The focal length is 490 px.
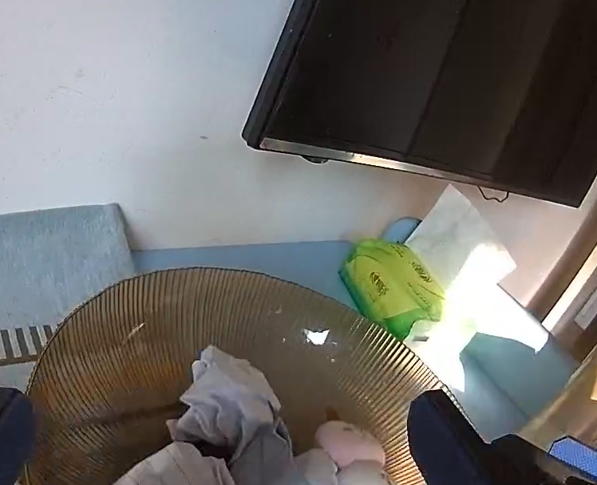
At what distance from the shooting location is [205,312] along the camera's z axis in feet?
1.015

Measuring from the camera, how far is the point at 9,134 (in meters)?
0.286

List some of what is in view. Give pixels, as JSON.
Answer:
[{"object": "ribbed amber glass bowl", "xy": [143, 331]}]

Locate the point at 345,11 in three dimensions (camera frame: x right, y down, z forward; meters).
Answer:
(0.032, -0.139, 0.273)

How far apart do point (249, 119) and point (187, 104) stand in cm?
9.4

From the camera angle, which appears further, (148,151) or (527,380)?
(527,380)

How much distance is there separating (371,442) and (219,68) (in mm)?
291

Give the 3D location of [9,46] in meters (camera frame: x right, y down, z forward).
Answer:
(-0.175, -0.126, 0.250)

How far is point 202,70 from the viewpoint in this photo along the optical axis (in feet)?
1.166

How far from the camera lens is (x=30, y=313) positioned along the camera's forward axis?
0.304 metres

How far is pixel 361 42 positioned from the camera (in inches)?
11.66

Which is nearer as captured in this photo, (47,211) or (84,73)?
(84,73)

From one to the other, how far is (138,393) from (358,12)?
0.271 metres

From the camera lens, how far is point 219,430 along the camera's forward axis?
25.2cm

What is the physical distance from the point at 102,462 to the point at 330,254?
15.66 inches

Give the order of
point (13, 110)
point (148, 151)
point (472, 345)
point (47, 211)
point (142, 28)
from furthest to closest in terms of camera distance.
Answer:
point (472, 345) → point (148, 151) → point (47, 211) → point (142, 28) → point (13, 110)

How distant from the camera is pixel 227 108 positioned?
1.289 ft

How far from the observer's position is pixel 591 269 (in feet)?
5.014
